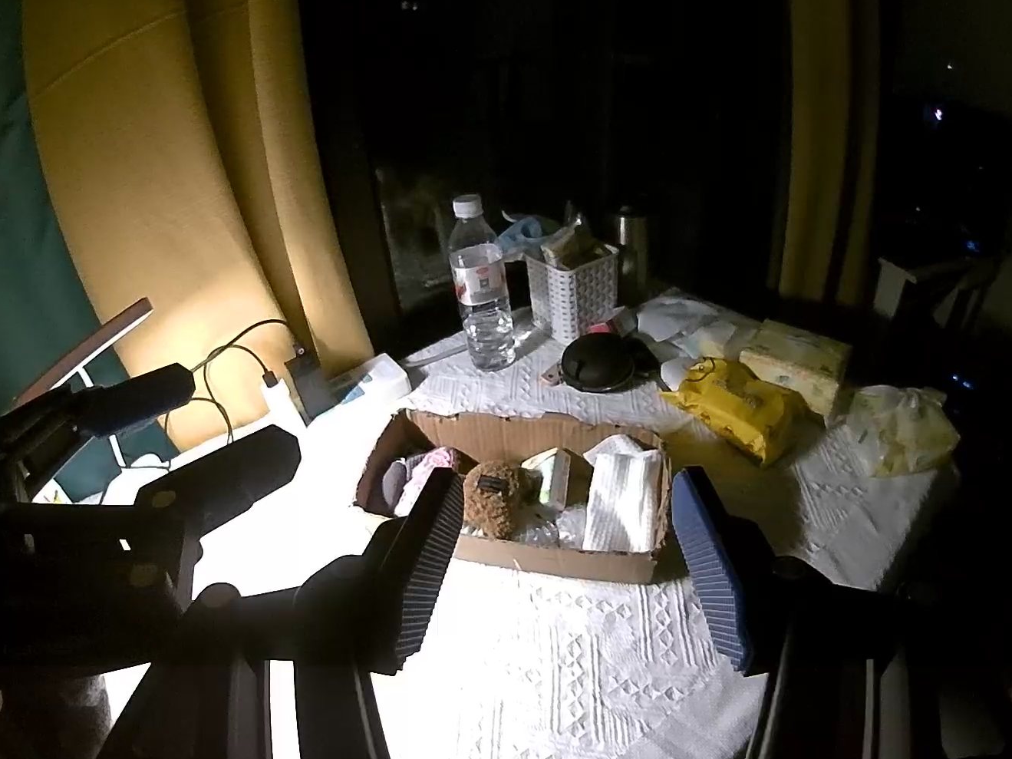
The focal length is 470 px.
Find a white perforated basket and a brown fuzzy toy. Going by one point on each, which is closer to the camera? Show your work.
White perforated basket: at (571, 301), depth: about 60.2 cm
Brown fuzzy toy: at (495, 488), depth: about 37.3 cm
Comparison: 37.3 < 60.2
Answer: brown fuzzy toy
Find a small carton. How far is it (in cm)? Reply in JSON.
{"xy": [797, 360], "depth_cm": 47.9}
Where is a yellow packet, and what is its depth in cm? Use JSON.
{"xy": [746, 408], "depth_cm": 45.2}
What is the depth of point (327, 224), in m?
0.442
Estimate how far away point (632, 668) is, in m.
0.298
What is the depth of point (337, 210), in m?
0.508
